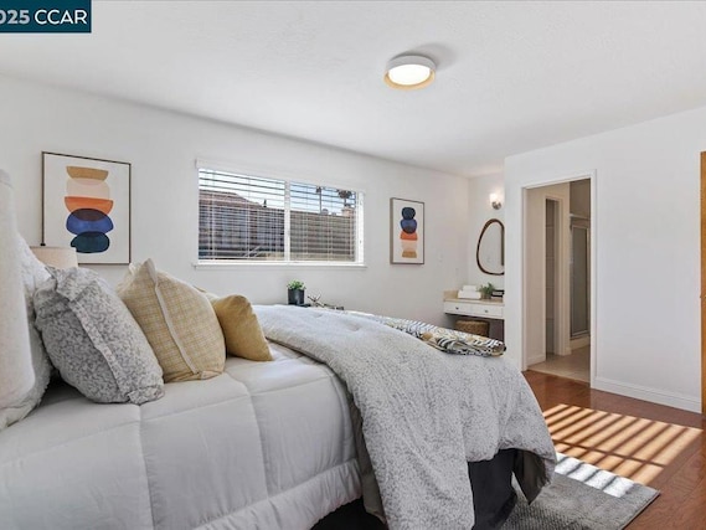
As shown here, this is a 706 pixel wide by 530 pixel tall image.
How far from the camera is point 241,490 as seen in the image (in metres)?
1.12

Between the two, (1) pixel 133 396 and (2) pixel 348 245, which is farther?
(2) pixel 348 245

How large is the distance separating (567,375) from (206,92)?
429cm

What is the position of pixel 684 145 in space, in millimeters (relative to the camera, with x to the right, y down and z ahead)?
(2664, -957, 3237)

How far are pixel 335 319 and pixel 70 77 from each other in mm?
2395

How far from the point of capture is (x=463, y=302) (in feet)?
16.7

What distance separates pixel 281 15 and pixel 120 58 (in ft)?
3.63

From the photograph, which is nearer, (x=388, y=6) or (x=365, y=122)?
(x=388, y=6)

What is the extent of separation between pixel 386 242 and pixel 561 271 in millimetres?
2376

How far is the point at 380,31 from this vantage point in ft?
7.06

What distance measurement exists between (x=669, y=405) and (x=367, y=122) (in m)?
3.43

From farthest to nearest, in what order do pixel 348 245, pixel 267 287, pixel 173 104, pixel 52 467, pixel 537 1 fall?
pixel 348 245 > pixel 267 287 > pixel 173 104 > pixel 537 1 > pixel 52 467

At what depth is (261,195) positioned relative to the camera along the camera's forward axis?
12.5 feet

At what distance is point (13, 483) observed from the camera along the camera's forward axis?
84 cm

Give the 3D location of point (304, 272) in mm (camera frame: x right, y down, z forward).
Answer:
(-480, 74, 4023)

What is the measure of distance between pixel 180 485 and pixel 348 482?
0.55 m

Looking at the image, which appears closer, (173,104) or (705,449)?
(705,449)

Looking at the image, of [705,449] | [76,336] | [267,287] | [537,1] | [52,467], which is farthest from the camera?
[267,287]

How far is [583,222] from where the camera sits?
586cm

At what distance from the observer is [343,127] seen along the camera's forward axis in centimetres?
359

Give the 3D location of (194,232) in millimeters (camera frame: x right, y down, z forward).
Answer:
(-1317, -267, 3370)

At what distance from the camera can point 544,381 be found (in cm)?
402

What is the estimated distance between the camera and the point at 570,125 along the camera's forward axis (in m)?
3.55
